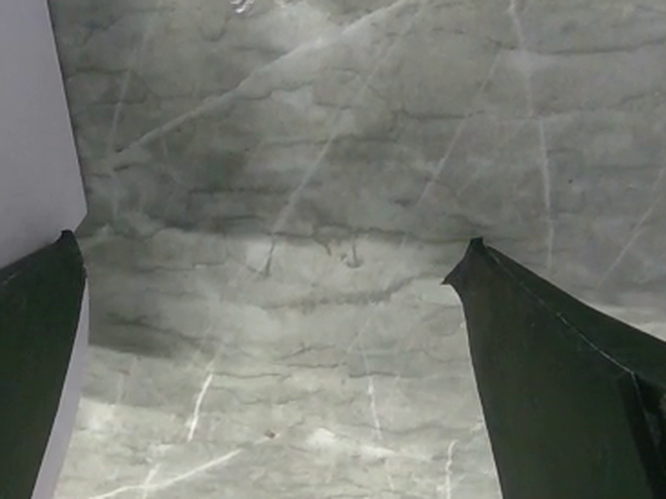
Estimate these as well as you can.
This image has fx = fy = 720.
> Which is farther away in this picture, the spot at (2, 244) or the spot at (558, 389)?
the spot at (2, 244)
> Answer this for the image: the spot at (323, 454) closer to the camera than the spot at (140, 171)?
no
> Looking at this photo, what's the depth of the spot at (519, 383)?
11.7cm
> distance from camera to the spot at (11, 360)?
11.3cm
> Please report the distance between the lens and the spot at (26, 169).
12.9cm
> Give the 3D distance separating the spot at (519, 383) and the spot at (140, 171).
8.8cm
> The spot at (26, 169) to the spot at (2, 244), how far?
1.4cm
